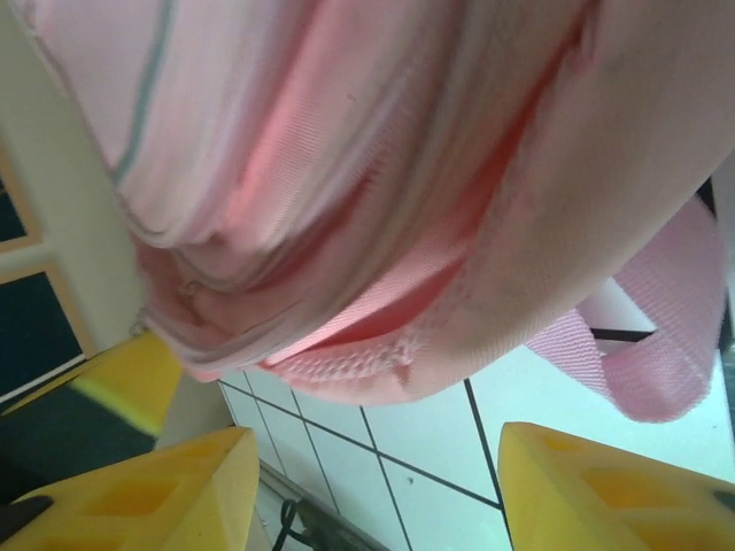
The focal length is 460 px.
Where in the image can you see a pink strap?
[678,344]

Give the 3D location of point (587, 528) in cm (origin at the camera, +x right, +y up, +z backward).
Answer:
(2.7, -3.1, -5.6)

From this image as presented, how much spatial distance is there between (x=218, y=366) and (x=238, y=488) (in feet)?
0.218

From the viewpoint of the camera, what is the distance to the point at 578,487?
0.064 metres

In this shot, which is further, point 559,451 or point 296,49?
point 296,49

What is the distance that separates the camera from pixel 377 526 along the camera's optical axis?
34.5 centimetres

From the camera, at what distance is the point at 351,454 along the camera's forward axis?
0.330m

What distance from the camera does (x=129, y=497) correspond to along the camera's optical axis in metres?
0.071

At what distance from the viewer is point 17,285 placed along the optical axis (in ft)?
1.604

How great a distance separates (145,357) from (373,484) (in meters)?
0.210

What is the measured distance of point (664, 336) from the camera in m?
0.130

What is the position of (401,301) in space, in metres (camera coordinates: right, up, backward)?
(0.008, -0.005, -0.110)

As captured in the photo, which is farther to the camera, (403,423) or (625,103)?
(403,423)

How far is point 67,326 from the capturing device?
51.4cm

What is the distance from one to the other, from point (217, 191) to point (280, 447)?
36.0 cm

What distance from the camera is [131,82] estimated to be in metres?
0.170

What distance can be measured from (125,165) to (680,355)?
0.216 meters

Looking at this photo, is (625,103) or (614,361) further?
(614,361)
